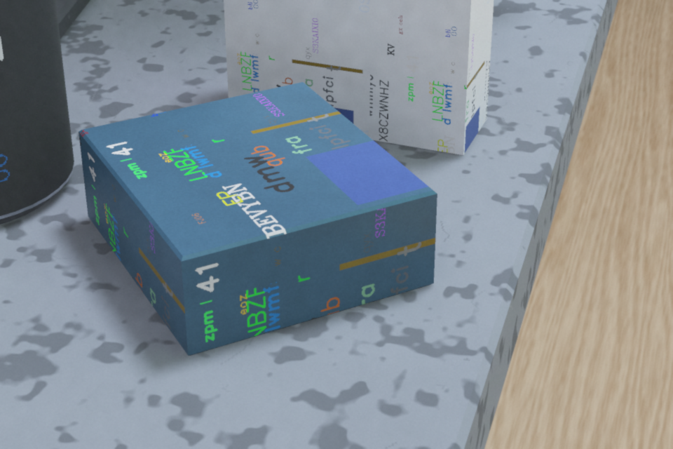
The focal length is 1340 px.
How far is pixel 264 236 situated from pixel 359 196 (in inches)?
1.19

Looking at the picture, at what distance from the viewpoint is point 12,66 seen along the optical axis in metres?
0.36

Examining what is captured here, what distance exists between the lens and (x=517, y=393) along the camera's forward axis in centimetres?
153.4

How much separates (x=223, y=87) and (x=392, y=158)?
126mm

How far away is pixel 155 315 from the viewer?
0.35m

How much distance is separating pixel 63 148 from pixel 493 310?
0.14 m

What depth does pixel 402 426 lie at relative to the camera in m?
0.31

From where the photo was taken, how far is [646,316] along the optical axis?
1667mm

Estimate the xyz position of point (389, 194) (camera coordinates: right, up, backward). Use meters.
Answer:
(0.014, 0.008, -0.343)

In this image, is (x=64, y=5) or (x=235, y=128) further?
(x=64, y=5)

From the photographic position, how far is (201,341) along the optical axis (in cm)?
33.0

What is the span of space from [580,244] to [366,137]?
1483 millimetres

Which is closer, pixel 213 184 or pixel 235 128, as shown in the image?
pixel 213 184

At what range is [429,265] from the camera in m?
0.35

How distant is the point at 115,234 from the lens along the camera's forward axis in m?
0.37

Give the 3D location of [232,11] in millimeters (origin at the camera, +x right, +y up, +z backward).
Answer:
(-33, 68, -428)

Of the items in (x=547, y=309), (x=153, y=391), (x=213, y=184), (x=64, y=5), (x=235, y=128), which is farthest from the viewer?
(x=547, y=309)

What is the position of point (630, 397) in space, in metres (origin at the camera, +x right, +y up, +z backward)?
(0.336, -0.197, -1.527)

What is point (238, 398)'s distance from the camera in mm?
317

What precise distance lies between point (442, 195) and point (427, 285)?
0.05 meters

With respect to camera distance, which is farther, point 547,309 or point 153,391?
point 547,309

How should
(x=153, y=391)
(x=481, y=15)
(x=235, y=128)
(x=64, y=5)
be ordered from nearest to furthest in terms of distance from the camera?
(x=153, y=391), (x=235, y=128), (x=481, y=15), (x=64, y=5)

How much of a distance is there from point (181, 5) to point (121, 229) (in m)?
0.20
